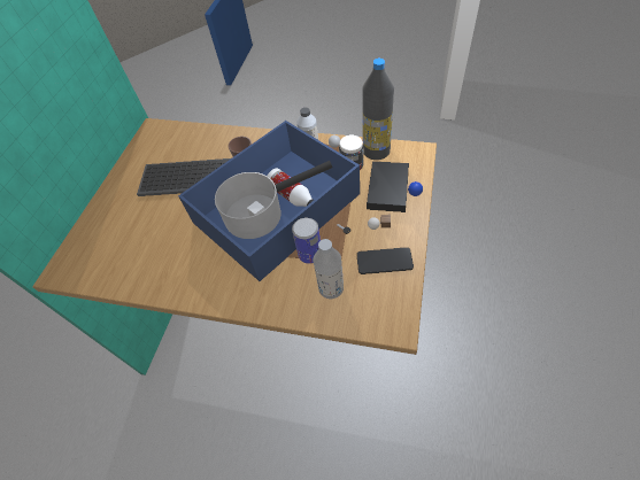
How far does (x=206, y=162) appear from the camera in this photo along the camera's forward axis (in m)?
1.378

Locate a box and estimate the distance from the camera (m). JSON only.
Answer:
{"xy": [387, 186], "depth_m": 1.234}

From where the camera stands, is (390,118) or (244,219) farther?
(390,118)

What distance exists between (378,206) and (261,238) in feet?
1.130

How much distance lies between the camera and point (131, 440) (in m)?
1.621

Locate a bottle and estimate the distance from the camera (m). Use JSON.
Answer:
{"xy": [293, 191], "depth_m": 1.214}

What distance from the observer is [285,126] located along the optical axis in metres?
1.310

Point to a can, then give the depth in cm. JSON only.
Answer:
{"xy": [306, 239], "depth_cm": 104.2}

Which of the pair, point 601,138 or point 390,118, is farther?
point 601,138

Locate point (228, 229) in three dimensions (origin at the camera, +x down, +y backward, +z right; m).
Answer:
(-0.031, -1.215, -0.261)

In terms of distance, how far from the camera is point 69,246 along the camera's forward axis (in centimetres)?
124.8

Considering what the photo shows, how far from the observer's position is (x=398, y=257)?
1.116 metres

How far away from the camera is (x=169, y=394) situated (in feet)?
5.608

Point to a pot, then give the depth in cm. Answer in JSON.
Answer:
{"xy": [251, 192], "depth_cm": 128.3}

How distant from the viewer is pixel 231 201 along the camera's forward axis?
126.7 centimetres

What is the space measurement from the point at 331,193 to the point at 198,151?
0.557m

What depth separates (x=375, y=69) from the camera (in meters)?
1.123

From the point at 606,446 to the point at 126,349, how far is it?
177.2 centimetres

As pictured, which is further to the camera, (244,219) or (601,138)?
(601,138)

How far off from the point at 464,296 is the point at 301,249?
40.92 inches

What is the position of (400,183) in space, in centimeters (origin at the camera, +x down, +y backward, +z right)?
(-16.7, -123.8, 23.5)
